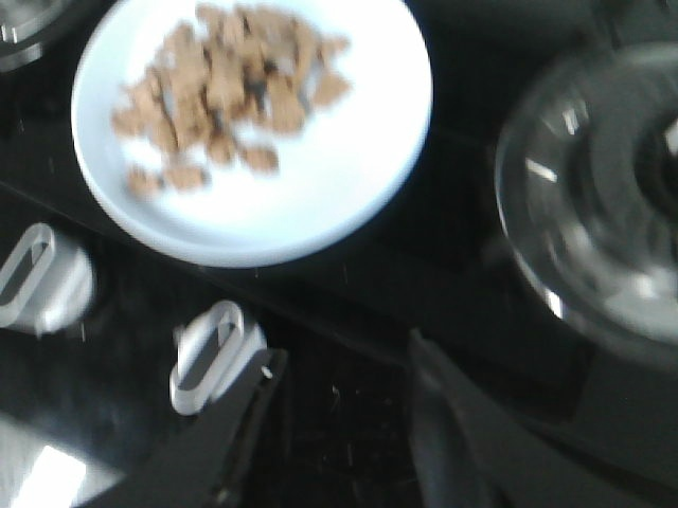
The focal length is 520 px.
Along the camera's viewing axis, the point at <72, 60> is 31.0 centimetres out.
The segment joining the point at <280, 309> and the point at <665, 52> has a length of 22.9 centimetres.
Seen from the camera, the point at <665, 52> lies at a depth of 25.9 centimetres.
